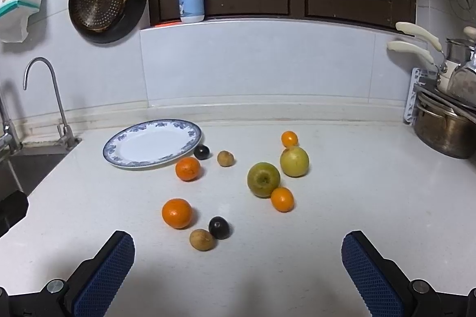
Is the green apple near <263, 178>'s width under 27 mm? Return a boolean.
False
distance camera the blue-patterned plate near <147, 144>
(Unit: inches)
Its depth is about 20.7 in.
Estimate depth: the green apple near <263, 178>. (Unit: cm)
It's about 35.4 cm away.
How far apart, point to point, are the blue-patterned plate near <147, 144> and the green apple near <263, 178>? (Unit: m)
My estimate is 0.297 m.
